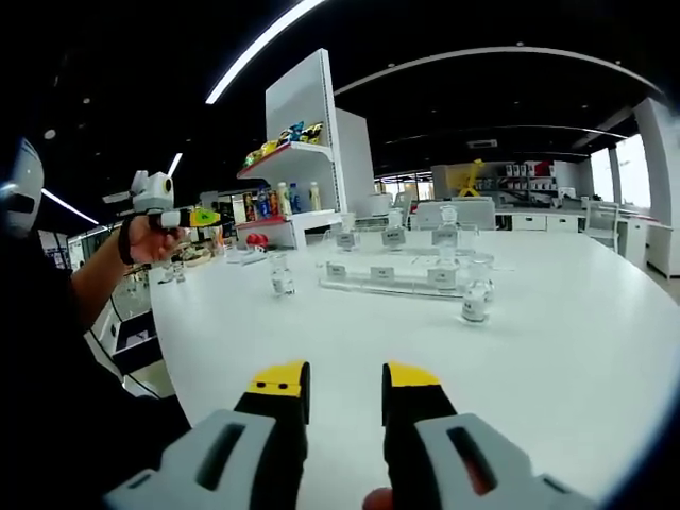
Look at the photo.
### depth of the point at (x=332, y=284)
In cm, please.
Around 49.3 centimeters

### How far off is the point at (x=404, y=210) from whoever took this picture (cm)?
Around 183.2 centimeters

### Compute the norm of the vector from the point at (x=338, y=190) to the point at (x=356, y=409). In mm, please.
Around 1203 millimeters

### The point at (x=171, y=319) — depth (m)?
Around 0.370 meters

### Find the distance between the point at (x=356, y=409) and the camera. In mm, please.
Around 165 millimeters

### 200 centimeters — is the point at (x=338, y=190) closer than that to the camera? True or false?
True

